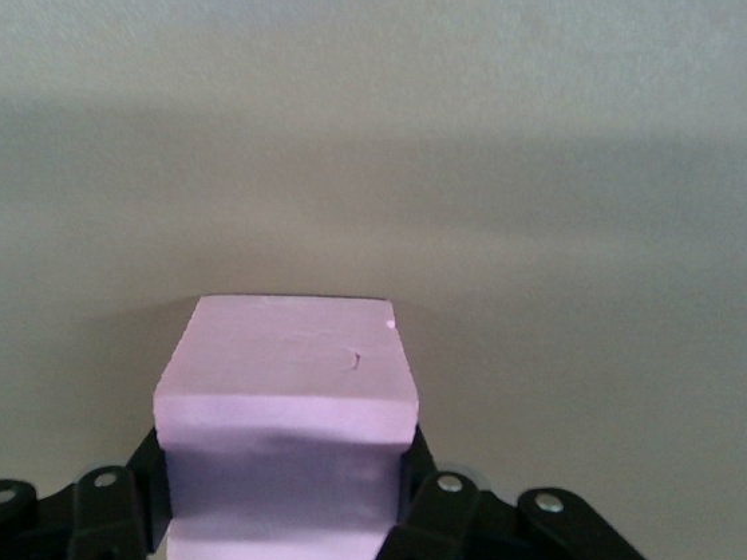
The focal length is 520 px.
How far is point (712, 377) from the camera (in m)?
0.184
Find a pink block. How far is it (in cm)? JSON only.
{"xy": [287, 393], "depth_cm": 12.5}
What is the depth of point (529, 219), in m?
0.166
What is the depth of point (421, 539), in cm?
8.8
